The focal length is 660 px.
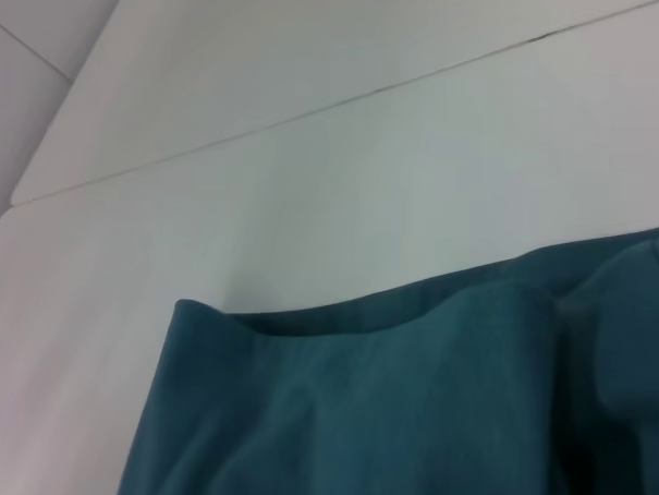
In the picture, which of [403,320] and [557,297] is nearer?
[557,297]

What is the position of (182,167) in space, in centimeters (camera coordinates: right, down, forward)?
(-12.6, -6.9, 57.0)

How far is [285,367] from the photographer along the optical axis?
33.4 centimetres

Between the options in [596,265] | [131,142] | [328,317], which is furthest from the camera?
[131,142]

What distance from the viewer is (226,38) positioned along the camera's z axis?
2.158ft

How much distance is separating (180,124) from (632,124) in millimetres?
429

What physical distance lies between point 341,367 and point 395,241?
8.3 centimetres

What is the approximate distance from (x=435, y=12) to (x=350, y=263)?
0.194 m

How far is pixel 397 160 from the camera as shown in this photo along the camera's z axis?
391 millimetres

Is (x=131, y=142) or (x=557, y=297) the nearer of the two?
(x=557, y=297)

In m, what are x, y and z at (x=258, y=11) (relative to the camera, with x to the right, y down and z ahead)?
(-0.068, -0.227, 0.644)

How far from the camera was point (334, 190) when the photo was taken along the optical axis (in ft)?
1.358

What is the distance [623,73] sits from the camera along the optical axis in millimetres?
318

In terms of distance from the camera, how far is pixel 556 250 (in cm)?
28.3

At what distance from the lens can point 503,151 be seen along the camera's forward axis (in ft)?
1.117

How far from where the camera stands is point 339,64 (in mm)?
493

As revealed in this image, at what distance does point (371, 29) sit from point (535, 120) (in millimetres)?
193

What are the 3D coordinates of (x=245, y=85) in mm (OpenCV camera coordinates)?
(-73, -140, 576)

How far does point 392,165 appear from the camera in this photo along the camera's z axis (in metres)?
0.392

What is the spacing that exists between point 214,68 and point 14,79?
399mm

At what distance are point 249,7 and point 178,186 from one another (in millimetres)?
220

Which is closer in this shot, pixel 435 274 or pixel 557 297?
pixel 557 297

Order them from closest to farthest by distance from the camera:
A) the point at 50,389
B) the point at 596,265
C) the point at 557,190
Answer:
the point at 596,265
the point at 557,190
the point at 50,389
